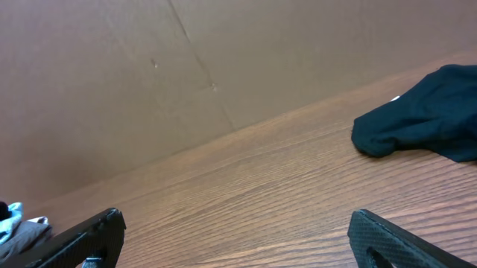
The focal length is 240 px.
How far should I advance the hand so its fingertips are level with the black garment at (428,120) in metres?
Answer:
About 0.249 meters.
How far must I translate sideways so my jaws align with the black garment at (428,120) in metres?
Answer:
Right by 0.272 meters.
